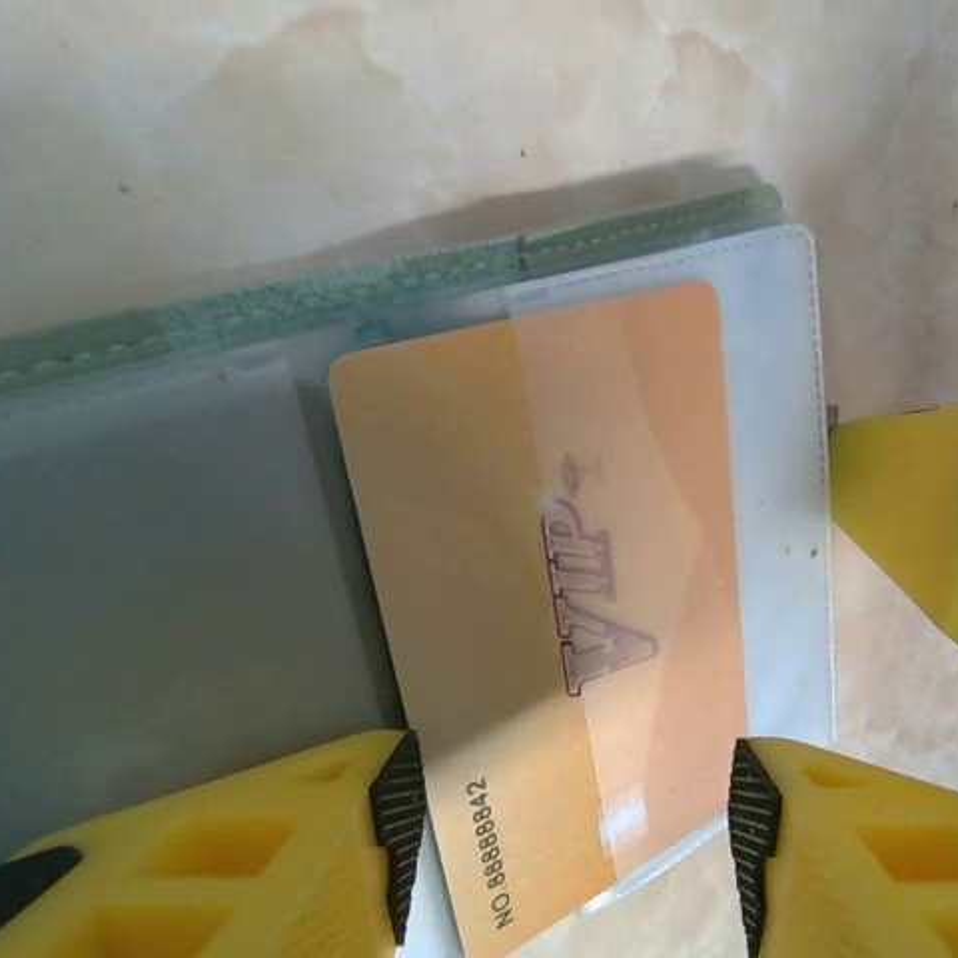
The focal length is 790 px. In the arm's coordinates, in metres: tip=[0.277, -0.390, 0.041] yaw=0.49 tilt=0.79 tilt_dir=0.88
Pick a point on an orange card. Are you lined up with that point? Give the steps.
Orange card: at (547, 579)
Where the gripper would land if lowered vertically: (517, 736)
Error right in the picture ~ 0.005 m
Error up in the picture ~ 0.021 m
Picture right, in the arm's axes = (cos(yaw), sin(yaw)) = (cos(0.49), sin(0.49)) = (0.882, 0.471)
Picture up, in the arm's axes = (-sin(yaw), cos(yaw)) = (-0.471, 0.882)
Move = error right * picture right + error up * picture up = 0.005 * (0.882, 0.471) + 0.021 * (-0.471, 0.882) = (-0.005, 0.021) m
Goal = tip + move = (0.277, -0.390) + (-0.005, 0.021) = (0.272, -0.369) m
Length of the move = sqrt((-0.005)**2 + 0.021**2) = 0.022 m
Lined up (within 0.02 m)? 0.022 >= 0.02, so no
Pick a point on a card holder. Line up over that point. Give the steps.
Card holder: at (168, 579)
Where the gripper would land if lowered vertically: (517, 736)
Error right in the picture ~ -0.037 m
Error up in the picture ~ 0.026 m
Picture right, in the arm's axes = (cos(yaw), sin(yaw)) = (cos(0.49), sin(0.49)) = (0.882, 0.471)
Picture up, in the arm's axes = (-sin(yaw), cos(yaw)) = (-0.471, 0.882)
Move = error right * picture right + error up * picture up = -0.037 * (0.882, 0.471) + 0.026 * (-0.471, 0.882) = (-0.045, 0.006) m
Goal = tip + move = (0.277, -0.390) + (-0.045, 0.006) = (0.232, -0.384) m
Length of the move = sqrt((-0.045)**2 + 0.006**2) = 0.045 m
Lined up before the move (within 0.02 m)? 0.045 >= 0.02, so no
